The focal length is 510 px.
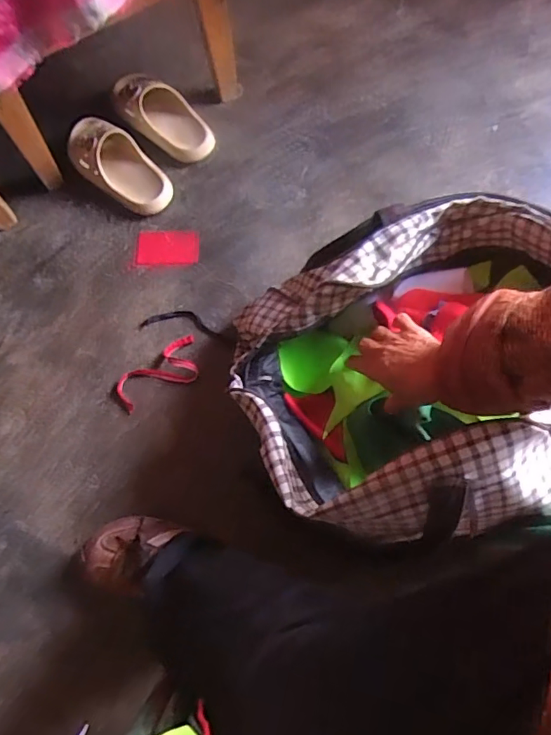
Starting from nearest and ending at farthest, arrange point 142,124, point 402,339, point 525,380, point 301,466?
point 525,380
point 402,339
point 301,466
point 142,124

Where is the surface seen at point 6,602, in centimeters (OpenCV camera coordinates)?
(-35.1, 30.7, 66.6)

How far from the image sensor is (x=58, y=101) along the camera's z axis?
42.72 inches

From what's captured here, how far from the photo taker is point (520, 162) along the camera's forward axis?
2.806ft

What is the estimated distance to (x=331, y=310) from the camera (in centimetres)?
60.2

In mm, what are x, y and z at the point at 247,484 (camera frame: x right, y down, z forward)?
(-41, 169, 733)

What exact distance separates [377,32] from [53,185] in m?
0.644

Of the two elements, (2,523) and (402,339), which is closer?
(402,339)

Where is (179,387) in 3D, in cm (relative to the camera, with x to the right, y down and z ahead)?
(-14.2, 3.0, 75.8)

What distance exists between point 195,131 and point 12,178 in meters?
0.310

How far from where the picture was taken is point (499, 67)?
0.910 m

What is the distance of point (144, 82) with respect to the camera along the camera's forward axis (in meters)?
0.858

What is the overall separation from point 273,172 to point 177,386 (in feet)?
1.306

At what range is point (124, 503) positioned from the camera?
701mm

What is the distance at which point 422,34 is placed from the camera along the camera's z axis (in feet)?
3.079

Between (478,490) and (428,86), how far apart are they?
2.381ft

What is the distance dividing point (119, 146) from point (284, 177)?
11.62 inches

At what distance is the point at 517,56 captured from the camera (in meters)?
0.924

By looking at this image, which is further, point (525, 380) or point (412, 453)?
point (412, 453)

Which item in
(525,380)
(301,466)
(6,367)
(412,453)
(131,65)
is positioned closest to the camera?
(525,380)

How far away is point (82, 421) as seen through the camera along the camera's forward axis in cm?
74.4

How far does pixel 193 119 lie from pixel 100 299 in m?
0.351

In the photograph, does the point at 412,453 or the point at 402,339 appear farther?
the point at 402,339
